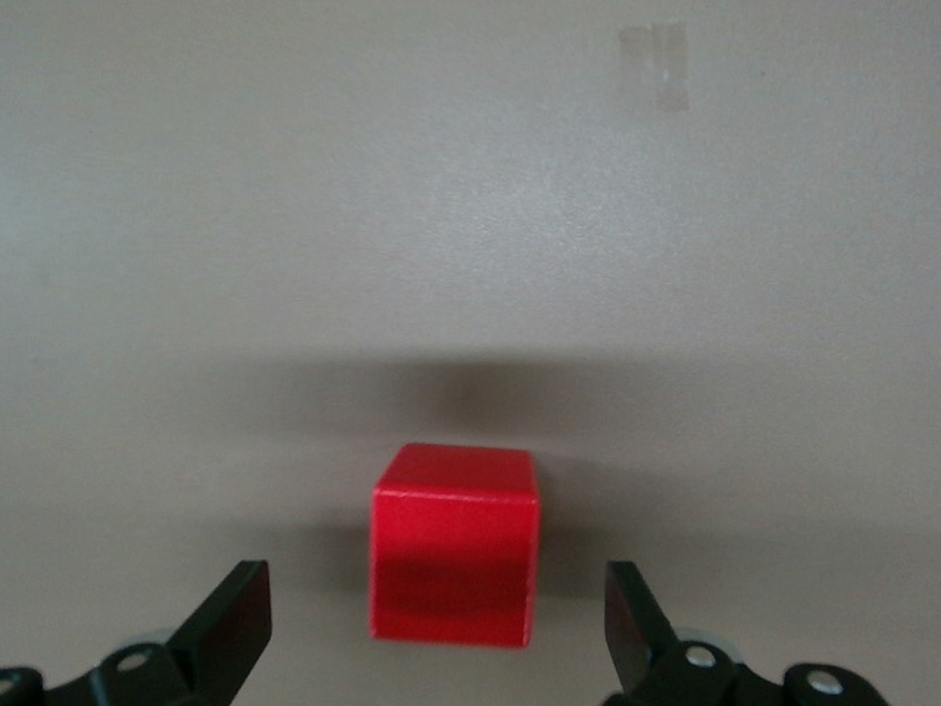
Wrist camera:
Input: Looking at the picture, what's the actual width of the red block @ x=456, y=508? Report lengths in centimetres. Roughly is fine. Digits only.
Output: 5
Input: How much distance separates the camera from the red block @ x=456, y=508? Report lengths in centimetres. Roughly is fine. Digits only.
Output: 17
